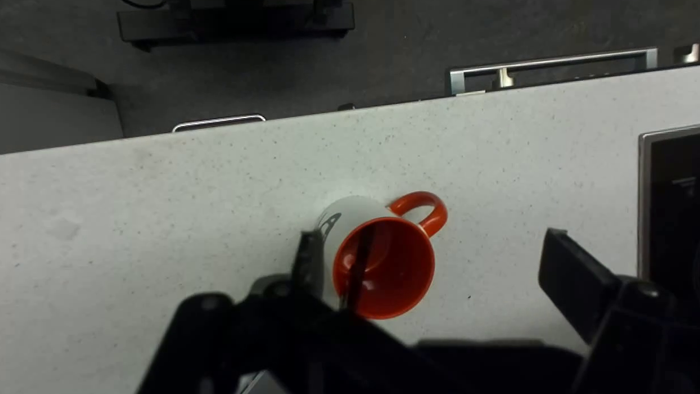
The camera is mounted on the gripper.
* **camera range to the mug at (354, 210) (meters):** 0.358
* **camera range to the spot at pixel (36, 211) (meters):** 0.348
* **nearest to cam (the spot at pixel (340, 244)|the spot at pixel (187, 106)):** spot at pixel (340, 244)
* **the spot at pixel (321, 77) depth (meters):** 1.280
* **the spot at pixel (563, 298) distance to camera (meters):** 0.145
